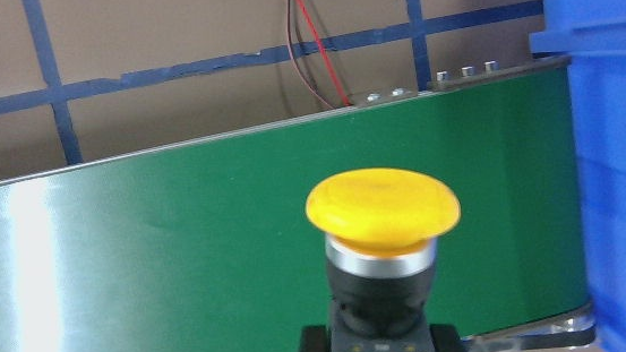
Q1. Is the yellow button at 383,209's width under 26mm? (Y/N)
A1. N

